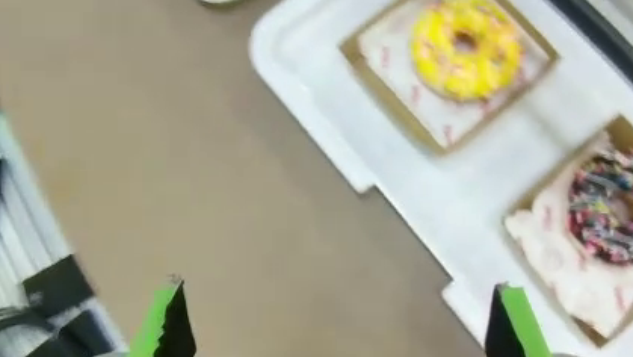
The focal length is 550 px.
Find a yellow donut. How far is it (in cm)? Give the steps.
Position in the image: (467, 53)
Edges: (412, 57), (517, 40)
Apparent size = √((517 - 412)² + (57 - 40)²) = 106 px
Physical size ≈ 9.1 cm
Distance = focal length · physical size / apparent size = 550 · 9.1 / 106 = 47.2 cm
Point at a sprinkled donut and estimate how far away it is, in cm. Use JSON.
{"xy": [621, 204], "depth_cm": 37.9}
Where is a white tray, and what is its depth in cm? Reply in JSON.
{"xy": [453, 197], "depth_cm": 43.8}
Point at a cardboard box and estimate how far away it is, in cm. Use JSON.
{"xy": [390, 99], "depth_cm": 46.4}
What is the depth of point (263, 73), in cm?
46.8
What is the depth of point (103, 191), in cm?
48.8
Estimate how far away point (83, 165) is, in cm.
49.8
